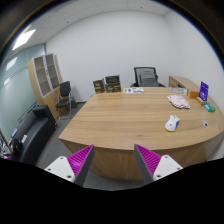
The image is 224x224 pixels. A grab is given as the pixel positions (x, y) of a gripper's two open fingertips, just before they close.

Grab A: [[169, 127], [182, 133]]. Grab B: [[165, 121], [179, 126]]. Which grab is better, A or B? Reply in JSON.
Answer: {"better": "B", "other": "finger_hits_object"}

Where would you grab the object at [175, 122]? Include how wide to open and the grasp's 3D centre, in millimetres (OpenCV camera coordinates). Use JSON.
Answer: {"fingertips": [[166, 120], [178, 127]], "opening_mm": 82, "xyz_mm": [317, 65, 379]}

